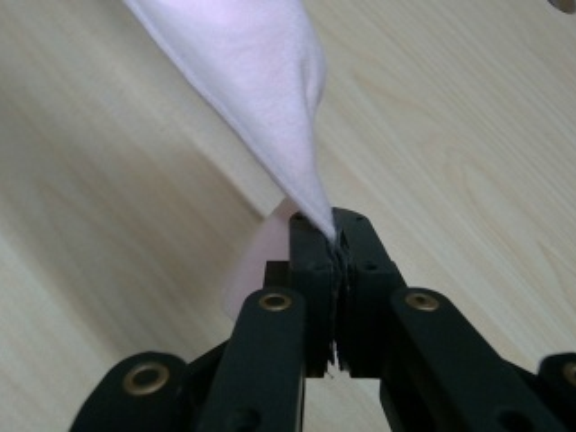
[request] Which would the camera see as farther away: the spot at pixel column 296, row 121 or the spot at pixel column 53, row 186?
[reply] The spot at pixel column 53, row 186.
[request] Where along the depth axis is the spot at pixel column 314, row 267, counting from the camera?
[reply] 3.1 inches.
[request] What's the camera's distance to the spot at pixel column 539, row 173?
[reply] 10.6 inches.
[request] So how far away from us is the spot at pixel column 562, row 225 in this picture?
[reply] 10.2 inches.
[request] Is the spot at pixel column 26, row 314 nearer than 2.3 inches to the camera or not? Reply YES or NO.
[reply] NO.
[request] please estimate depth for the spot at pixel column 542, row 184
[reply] 10.5 inches.
